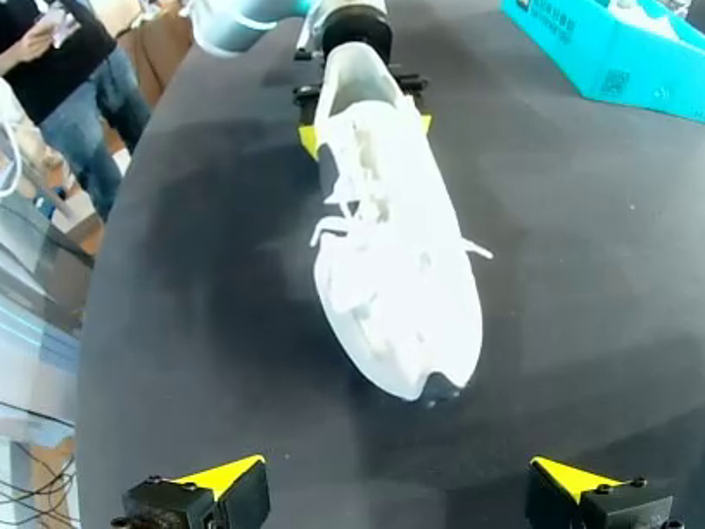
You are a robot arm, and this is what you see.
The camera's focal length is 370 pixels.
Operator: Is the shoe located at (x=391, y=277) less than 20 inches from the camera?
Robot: Yes
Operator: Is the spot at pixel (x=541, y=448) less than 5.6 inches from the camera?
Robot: No
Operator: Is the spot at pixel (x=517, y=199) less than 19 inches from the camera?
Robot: Yes
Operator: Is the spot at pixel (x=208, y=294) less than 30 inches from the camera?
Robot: Yes
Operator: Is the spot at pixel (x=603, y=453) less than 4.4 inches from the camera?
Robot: No
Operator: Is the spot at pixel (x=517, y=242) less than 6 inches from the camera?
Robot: No
